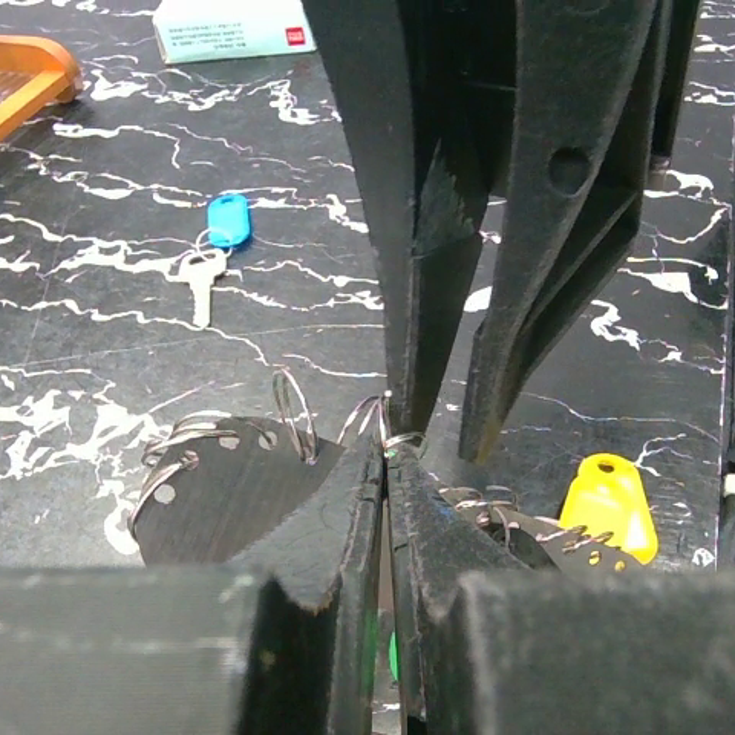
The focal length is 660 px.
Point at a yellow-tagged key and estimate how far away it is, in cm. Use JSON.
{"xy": [608, 506], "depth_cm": 22.1}
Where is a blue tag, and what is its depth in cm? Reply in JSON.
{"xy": [228, 207], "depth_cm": 35.8}
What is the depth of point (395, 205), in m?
0.145
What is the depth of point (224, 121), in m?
0.428
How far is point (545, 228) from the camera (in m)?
0.132
